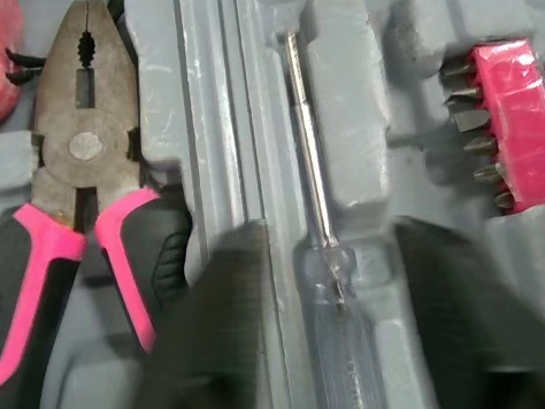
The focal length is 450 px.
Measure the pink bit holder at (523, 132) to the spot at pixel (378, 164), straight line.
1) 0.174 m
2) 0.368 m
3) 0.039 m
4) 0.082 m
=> 3
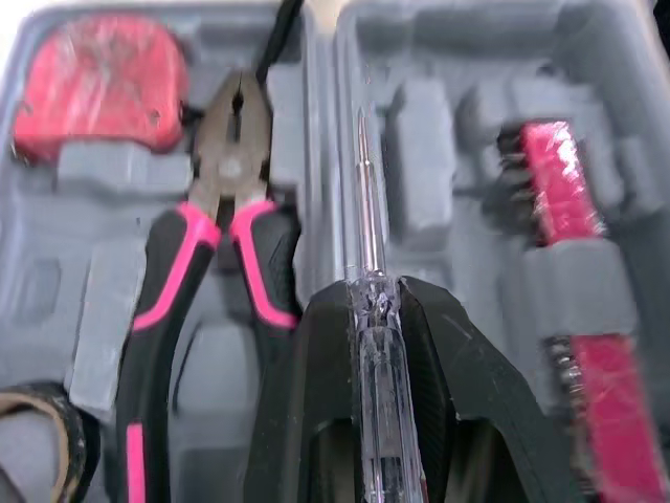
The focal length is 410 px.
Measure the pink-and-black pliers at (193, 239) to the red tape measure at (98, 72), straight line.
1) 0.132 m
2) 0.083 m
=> 2
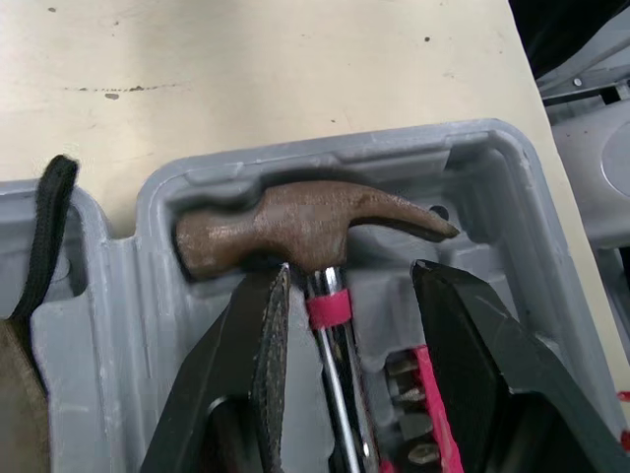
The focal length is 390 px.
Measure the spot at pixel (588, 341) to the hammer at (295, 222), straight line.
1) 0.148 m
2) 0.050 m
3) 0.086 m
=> 3
